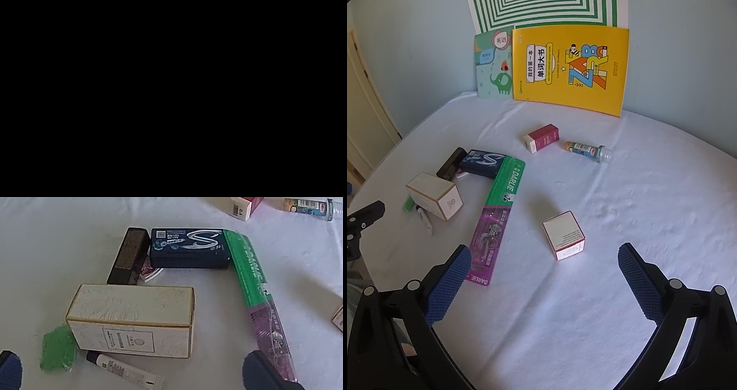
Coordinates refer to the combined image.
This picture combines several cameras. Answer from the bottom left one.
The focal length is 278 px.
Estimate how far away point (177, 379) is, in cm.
24.6
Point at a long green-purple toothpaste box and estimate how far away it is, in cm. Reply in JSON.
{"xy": [258, 301], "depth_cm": 25.9}
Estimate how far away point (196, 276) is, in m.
0.306
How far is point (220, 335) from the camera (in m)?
0.263
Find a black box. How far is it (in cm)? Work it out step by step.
Location: (128, 262)
Opposite edges: (118, 253), (143, 262)
Span in pixels = √((143 - 118)² + (262 - 253)²) = 27 px
Actual span ≈ 3.0 cm
Depth = focal length × actual span / span in pixels = 278 × 3.0 / 27 = 30.9 cm
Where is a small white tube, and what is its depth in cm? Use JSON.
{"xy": [126, 372], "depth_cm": 24.7}
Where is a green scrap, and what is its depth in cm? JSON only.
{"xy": [55, 349], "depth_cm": 26.9}
